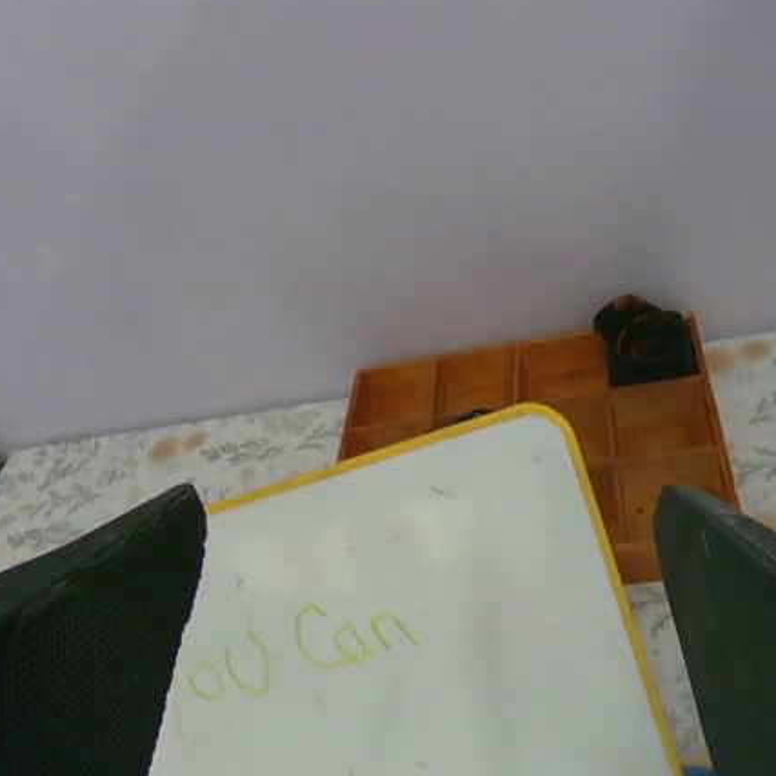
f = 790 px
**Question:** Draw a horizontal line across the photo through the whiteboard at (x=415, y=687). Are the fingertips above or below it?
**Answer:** In the photo, the fingertips are above the whiteboard at (x=415, y=687).

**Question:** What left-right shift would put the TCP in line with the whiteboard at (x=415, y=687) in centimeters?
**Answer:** Roughly 1.2 centimetres left for the whiteboard at (x=415, y=687).

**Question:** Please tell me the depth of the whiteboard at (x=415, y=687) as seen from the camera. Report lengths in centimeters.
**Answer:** Depth: 46.2 centimetres.

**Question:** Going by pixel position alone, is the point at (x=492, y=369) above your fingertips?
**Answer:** Yes.

